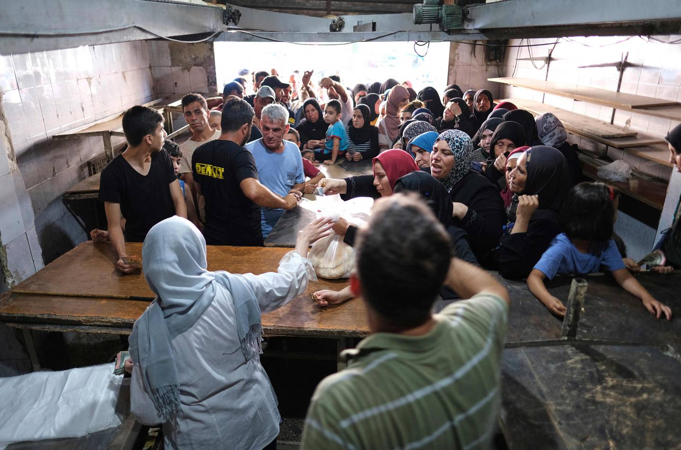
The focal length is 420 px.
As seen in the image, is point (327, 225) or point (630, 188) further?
point (630, 188)

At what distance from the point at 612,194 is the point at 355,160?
3458 millimetres

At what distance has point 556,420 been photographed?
140cm

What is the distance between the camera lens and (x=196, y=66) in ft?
28.6

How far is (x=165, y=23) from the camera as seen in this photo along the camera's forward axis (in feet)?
11.0

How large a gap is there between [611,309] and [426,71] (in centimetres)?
957

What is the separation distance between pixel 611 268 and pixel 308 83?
252 inches

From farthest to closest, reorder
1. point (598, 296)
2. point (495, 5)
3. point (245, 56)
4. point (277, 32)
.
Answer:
1. point (245, 56)
2. point (277, 32)
3. point (495, 5)
4. point (598, 296)

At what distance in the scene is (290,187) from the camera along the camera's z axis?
3.74 m

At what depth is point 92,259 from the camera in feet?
9.17

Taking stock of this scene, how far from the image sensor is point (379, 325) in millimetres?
917

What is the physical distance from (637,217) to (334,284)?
4.10 meters

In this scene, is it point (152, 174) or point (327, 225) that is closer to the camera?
point (327, 225)

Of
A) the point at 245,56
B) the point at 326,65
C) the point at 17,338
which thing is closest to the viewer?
the point at 17,338

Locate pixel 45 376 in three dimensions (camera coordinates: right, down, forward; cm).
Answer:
(-150, 77, 214)

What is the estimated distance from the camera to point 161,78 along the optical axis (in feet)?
27.9

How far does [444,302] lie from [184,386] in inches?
49.2

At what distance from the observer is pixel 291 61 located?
12.2 metres

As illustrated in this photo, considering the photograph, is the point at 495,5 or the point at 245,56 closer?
the point at 495,5

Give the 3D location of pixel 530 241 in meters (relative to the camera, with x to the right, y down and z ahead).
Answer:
(1.07, 0.09, 2.39)

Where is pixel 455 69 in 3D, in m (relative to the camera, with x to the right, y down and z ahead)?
(2.57, -3.48, 9.45)

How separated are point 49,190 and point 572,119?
6.39m

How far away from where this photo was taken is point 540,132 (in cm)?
485
